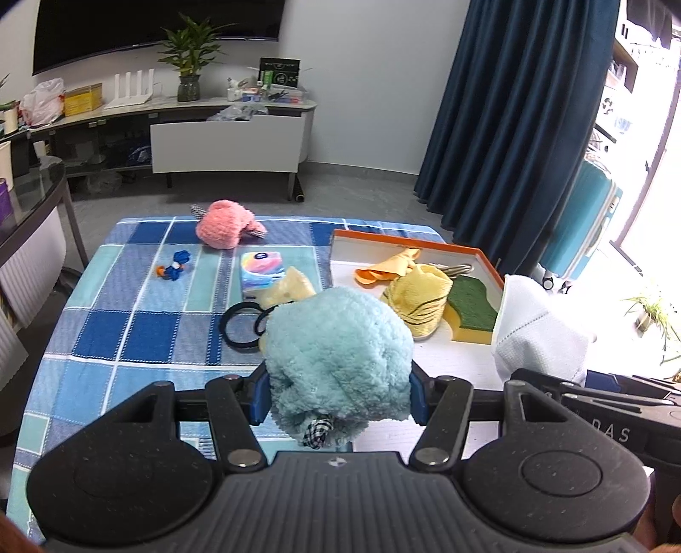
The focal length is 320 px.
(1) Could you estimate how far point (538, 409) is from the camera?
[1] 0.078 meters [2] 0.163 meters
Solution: 1
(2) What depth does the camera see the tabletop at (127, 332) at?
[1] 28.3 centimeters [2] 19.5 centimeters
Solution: 1
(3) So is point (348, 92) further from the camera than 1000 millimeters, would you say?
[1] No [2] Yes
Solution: 2
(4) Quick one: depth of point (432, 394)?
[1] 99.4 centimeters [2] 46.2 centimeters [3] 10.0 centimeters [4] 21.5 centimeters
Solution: 3
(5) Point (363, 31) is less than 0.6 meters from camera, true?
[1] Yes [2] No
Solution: 2
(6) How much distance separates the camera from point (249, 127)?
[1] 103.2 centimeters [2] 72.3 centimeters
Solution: 1
